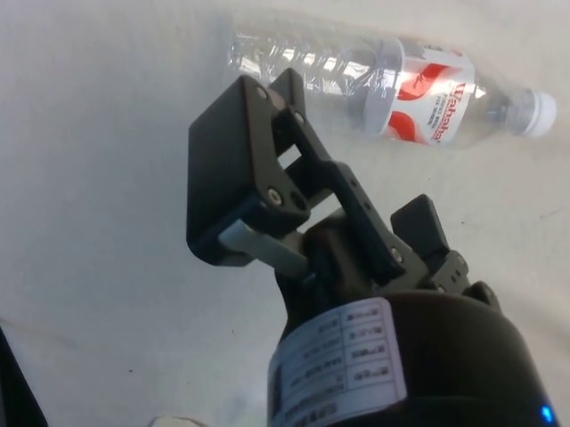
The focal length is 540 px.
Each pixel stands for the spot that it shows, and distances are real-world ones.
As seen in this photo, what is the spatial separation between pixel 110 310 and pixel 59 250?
0.084 metres

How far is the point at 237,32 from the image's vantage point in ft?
1.238

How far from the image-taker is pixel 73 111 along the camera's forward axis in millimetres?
411

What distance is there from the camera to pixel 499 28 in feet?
1.243

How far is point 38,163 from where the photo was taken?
0.438 m

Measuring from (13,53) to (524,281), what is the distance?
478 millimetres

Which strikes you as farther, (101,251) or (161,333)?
(161,333)

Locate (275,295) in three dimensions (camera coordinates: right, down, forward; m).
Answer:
(-0.011, 0.072, 0.536)

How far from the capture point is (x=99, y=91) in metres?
0.401

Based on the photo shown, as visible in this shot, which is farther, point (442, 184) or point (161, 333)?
point (161, 333)

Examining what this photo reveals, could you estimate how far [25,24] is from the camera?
0.371 m

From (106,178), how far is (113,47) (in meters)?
0.111

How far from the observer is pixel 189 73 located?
1.293 feet

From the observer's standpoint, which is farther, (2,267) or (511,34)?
(2,267)

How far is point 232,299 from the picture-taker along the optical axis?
0.537 m

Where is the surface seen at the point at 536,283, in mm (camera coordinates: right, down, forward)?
(242, 58, 529)

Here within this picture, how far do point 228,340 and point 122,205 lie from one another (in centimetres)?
19.3

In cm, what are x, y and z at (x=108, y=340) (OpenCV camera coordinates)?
(-18.7, 12.3, 57.0)

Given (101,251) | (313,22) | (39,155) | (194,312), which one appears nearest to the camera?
(313,22)

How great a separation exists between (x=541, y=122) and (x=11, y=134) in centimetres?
39.0

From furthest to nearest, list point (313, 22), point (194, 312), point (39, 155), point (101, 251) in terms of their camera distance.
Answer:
point (194, 312) → point (101, 251) → point (39, 155) → point (313, 22)

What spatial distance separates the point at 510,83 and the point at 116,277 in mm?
379

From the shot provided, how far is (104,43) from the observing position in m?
0.380
